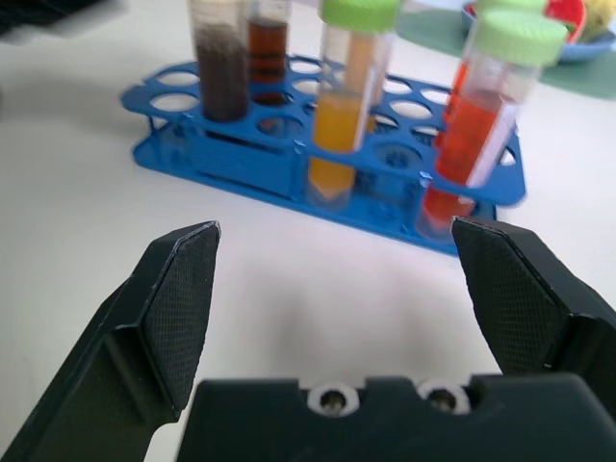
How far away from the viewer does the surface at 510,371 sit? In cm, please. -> about 7.6 cm
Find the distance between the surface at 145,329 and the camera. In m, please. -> about 0.061 m
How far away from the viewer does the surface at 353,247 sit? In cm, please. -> about 22.6 cm
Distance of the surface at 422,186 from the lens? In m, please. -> about 0.203 m
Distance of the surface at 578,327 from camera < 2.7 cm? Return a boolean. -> false
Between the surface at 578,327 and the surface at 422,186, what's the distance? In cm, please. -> about 14.9 cm
